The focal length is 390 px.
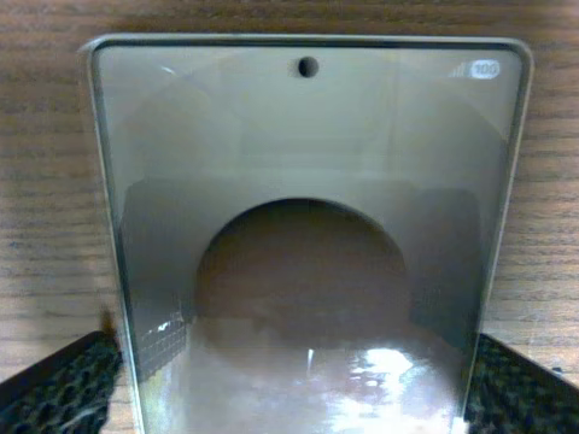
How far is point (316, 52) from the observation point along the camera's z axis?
0.07 m

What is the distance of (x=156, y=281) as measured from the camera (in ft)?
0.29

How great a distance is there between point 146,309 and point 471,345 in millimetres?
79

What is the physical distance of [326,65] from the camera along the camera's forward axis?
75mm

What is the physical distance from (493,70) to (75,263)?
9.8cm

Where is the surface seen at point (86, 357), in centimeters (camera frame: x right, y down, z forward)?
(-4.4, 3.0, 8.4)

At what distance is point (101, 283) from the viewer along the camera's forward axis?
0.296 ft

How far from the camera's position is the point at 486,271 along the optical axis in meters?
0.09

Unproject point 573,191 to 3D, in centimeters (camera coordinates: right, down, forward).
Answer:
(6.2, -0.6, 8.5)

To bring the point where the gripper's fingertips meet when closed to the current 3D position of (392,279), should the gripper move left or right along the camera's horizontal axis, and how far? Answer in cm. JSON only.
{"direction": "right", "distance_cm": 2.5}

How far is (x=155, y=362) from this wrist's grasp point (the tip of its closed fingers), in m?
0.03

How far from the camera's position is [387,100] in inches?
3.06

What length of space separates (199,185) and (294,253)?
2.6 cm

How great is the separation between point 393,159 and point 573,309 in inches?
2.39

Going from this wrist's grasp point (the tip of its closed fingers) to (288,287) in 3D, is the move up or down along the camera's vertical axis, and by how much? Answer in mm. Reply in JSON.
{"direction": "up", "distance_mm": 18}

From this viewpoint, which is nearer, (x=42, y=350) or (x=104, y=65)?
(x=104, y=65)

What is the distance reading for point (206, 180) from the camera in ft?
0.27

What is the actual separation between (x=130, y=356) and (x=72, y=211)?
0.126 feet

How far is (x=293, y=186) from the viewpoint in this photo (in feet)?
0.27

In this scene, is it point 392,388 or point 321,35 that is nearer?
point 321,35

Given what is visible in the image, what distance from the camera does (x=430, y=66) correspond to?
0.08m

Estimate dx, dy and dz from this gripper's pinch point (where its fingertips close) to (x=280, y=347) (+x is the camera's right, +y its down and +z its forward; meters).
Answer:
(-0.001, -0.002, 0.000)

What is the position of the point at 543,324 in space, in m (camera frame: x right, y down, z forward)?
(0.063, 0.027, 0.096)

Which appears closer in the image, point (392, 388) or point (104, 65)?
point (104, 65)

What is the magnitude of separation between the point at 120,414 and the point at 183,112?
0.264 ft
